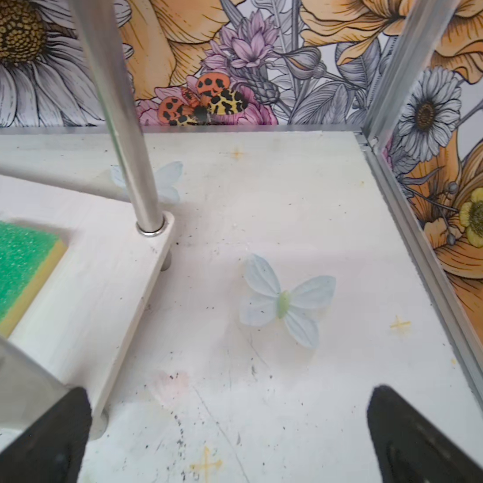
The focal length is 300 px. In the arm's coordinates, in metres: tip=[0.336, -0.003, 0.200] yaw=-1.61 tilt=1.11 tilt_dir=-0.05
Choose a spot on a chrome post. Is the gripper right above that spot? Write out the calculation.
Chrome post: pixel (131, 135)
Spot straight below the gripper: (223, 445)
Gap right in the image ≈ -0.067 m
Gap up in the image ≈ 0.161 m
Image right, in the arm's axes = (cos(yaw), sin(yaw)) = (cos(-1.61), sin(-1.61)) = (-0.039, -0.999)
Image up, in the arm's axes = (-sin(yaw), cos(yaw)) = (0.999, -0.039)
Move = gap right × image right + gap up × image up = -0.067 × (-0.039, -0.999) + 0.161 × (0.999, -0.039) = (0.163, 0.061) m
New position = tip + move = (0.336, -0.003) + (0.163, 0.061) = (0.499, 0.058) m
Length of the move = √(0.163² + 0.061²) = 0.174 m
Lined up (within 0.02 m)? 0.174 ≥ 0.02, so no
